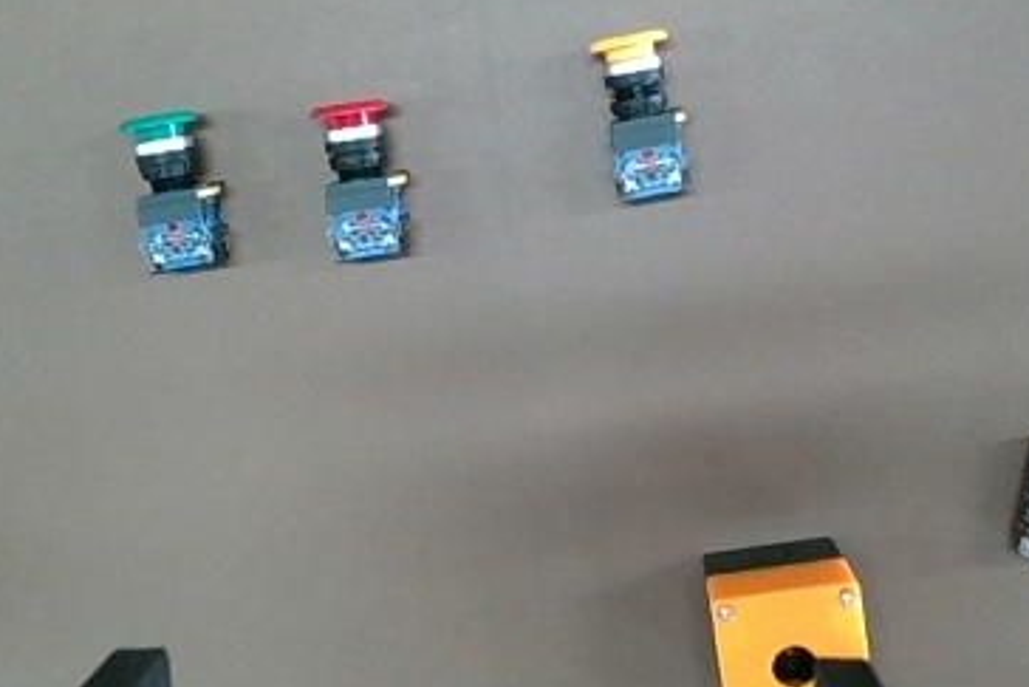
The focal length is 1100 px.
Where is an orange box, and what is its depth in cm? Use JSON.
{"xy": [784, 606], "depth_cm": 52.4}
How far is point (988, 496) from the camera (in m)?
0.574
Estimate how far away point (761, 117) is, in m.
0.552
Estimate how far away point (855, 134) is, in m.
0.552
